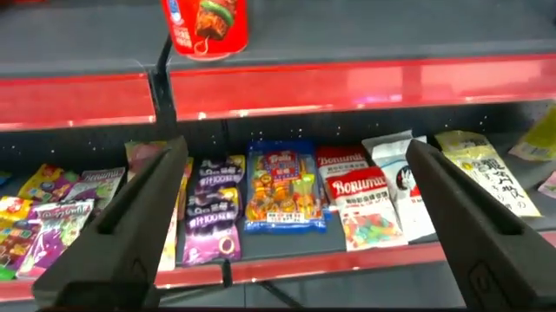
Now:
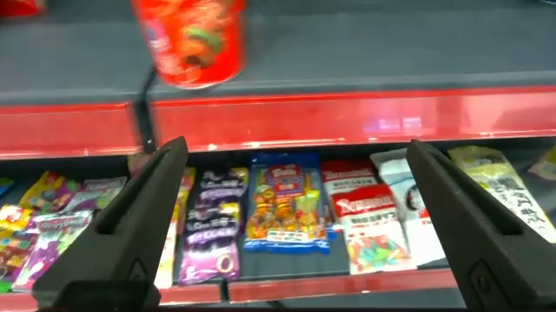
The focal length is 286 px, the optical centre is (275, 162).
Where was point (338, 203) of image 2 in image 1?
[333, 185]
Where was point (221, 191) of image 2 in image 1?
[220, 177]
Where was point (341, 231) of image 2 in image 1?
[337, 212]
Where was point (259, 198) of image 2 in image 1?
[257, 182]
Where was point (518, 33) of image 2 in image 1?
[493, 12]
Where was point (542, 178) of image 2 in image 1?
[521, 158]
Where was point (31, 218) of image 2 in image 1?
[32, 208]
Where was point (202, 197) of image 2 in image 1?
[202, 183]
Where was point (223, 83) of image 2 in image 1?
[231, 56]
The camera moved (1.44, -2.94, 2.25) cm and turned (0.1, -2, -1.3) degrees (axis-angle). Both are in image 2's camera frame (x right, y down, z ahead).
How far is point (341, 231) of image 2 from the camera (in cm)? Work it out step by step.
Match in image 1: (337, 212)
Lens distortion: small
Corrected for the turn = (337, 212) rotated by (-0.1, 2, 1.3) degrees = (346, 214)
Disparity in y = 214 - 231 = -17 px
Pixels from centre = 214 - 162 = 52 px
Depth = (focal length * move down - pixels from centre * move ahead) / disparity = (286 * (-2.94) - 52 * 2.25) / (-17) = (-840.84 - 117) / (-17) = -957.84 / (-17) = 56.3 cm
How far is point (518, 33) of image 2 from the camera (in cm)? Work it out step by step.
Match in image 1: (493, 12)
Lens distortion: small
Corrected for the turn = (493, 12) rotated by (-0.1, 2, 1.3) degrees = (512, 14)
Disparity in y = 14 - 33 = -19 px
Pixels from centre = 14 - 162 = -148 px
Depth = (focal length * move down - pixels from centre * move ahead) / disparity = (286 * (-2.94) - (-148) * 2.25) / (-19) = (-840.84 - (-333)) / (-19) = -507.84 / (-19) = 26.7 cm
